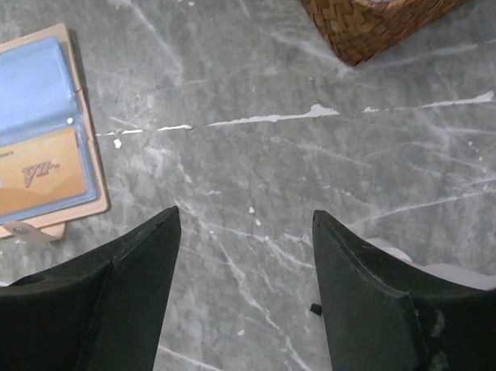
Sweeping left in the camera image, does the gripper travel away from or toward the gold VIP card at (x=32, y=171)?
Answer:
Toward
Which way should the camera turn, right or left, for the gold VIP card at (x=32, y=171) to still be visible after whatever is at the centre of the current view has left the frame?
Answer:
Left
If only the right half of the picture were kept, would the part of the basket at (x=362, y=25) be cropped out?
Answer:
No
